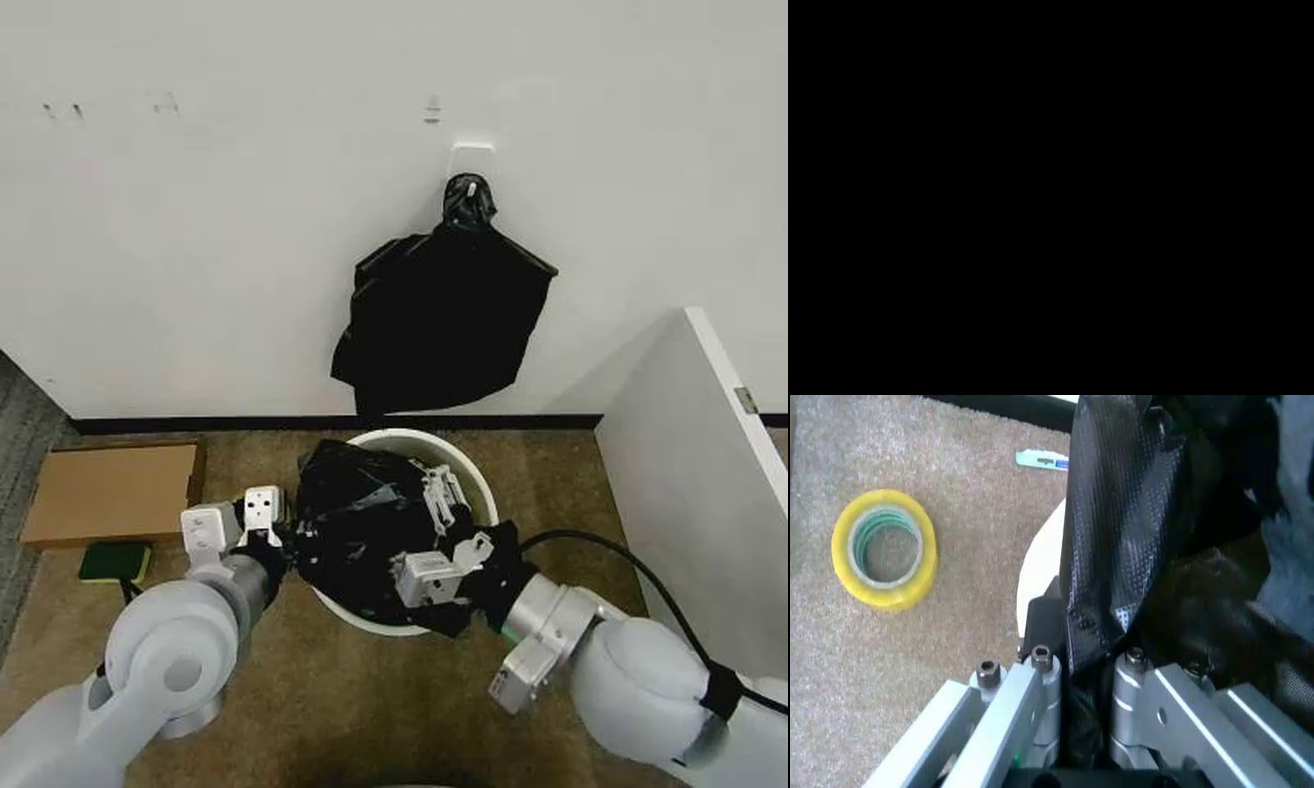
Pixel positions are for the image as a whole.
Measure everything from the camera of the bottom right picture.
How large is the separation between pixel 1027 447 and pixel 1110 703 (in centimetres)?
45.4

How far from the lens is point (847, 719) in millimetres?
338

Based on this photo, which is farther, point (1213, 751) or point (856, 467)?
point (856, 467)

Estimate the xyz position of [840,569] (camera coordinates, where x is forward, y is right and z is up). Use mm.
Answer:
(337, -273, 23)

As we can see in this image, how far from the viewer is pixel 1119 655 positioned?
0.097 meters

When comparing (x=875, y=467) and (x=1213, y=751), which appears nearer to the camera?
(x=1213, y=751)

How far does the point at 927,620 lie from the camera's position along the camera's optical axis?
39.5 centimetres

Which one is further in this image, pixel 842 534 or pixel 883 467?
pixel 883 467

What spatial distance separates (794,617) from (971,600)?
0.736ft

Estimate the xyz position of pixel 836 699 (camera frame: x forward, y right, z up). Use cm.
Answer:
(33.9, -28.0, -10.3)

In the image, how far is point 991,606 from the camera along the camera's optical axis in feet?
1.408

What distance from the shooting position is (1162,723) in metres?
0.079

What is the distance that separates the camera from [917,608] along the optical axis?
39.4cm

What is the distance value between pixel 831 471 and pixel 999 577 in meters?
0.269

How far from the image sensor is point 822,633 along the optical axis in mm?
348

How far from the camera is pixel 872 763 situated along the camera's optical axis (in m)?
0.342

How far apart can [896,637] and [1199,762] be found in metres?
0.407

